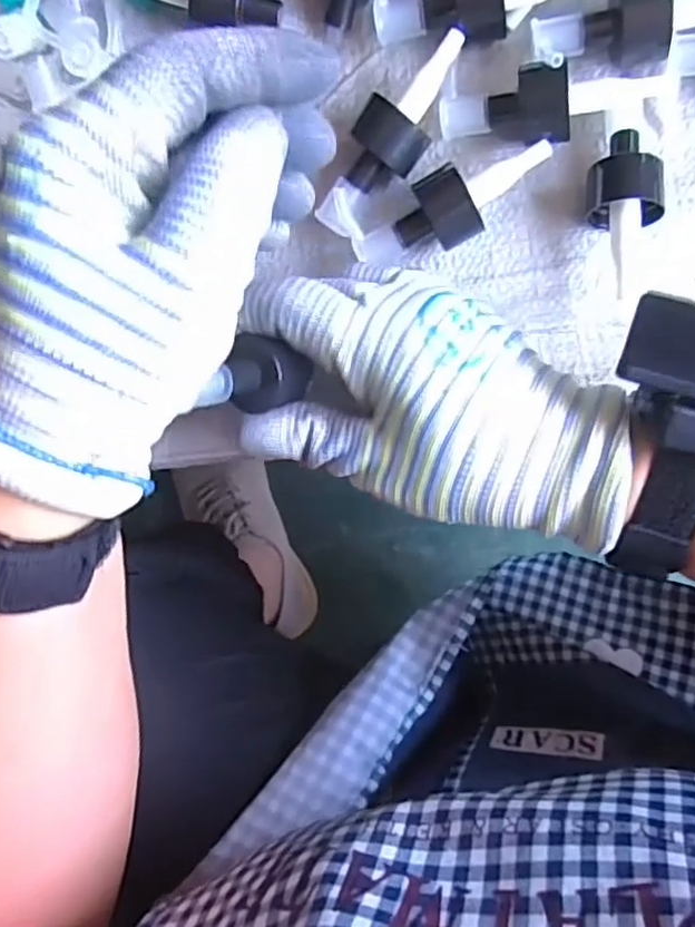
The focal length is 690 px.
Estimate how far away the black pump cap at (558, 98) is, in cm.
28.5
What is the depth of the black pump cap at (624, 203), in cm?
29.1
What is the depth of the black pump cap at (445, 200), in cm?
29.5
